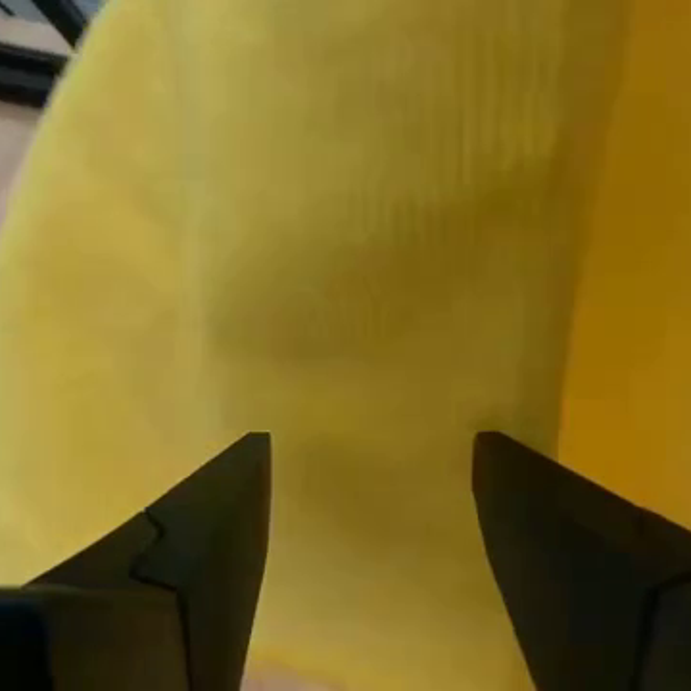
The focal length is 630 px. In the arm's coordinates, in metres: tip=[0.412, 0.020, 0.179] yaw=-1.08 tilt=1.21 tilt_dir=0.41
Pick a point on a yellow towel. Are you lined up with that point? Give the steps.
Yellow towel: pixel (331, 175)
Where the gripper would land, going straight down: (363, 499)
Gap right in the image: about -0.017 m
Gap up in the image: about 0.032 m
Image right, in the arm's axes = (cos(yaw), sin(yaw)) = (cos(-1.08), sin(-1.08)) = (0.471, -0.882)
Image up, in the arm's axes = (-sin(yaw), cos(yaw)) = (0.882, 0.471)
Move = gap right * image right + gap up * image up = -0.017 * (0.471, -0.882) + 0.032 * (0.882, 0.471) = (0.020, 0.030) m
Target = tip + move = (0.412, 0.020) + (0.020, 0.030) = (0.432, 0.050) m
Length of the move = sqrt(0.020^2 + 0.030^2) = 0.036 m
Lined up (within 0.02 m)? 0.036 >= 0.02, so no
